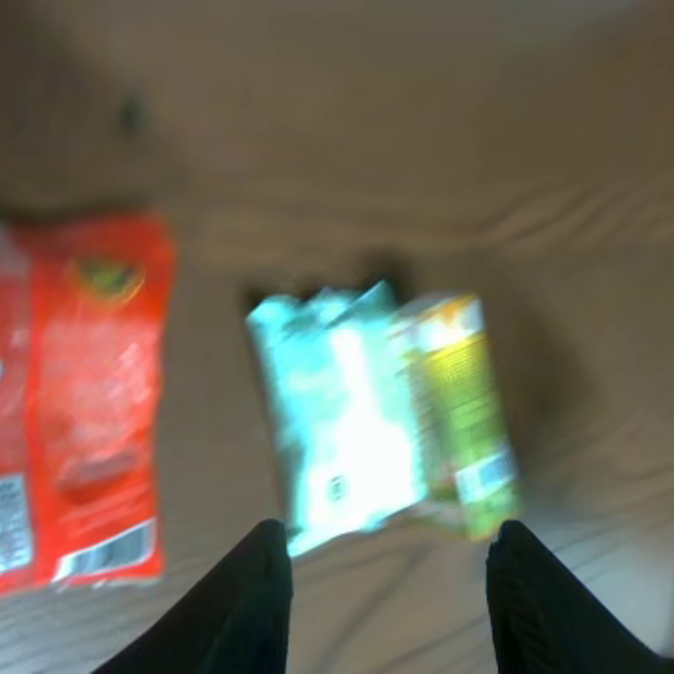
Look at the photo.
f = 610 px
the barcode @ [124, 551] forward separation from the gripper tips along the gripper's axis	11 centimeters.
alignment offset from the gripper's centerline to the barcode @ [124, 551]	Left 10 centimeters; down 11 centimeters.
